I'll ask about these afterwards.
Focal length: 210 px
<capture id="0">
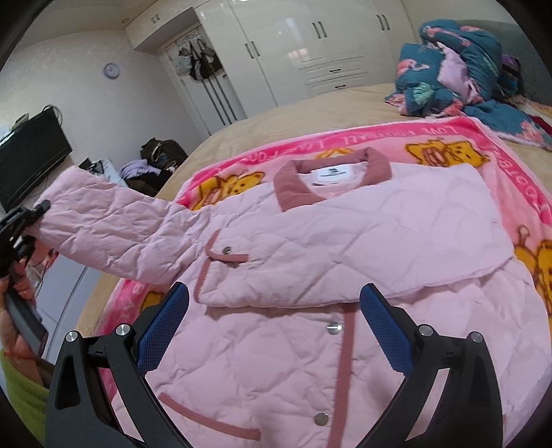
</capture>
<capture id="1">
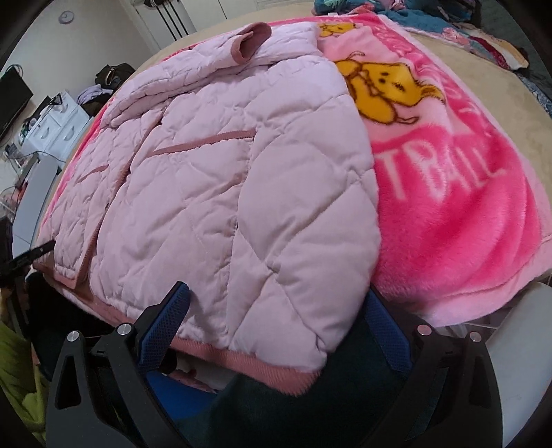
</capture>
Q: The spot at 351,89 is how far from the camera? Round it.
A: 21 cm
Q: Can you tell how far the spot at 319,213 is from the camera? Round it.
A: 11 cm
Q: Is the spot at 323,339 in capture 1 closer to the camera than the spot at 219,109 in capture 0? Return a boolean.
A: True
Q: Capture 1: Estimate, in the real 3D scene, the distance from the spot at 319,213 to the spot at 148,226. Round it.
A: 13 cm
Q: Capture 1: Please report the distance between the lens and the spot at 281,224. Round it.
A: 11 cm
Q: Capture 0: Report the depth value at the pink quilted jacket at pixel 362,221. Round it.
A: 25 cm
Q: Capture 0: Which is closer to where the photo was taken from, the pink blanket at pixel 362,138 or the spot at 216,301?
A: The spot at 216,301
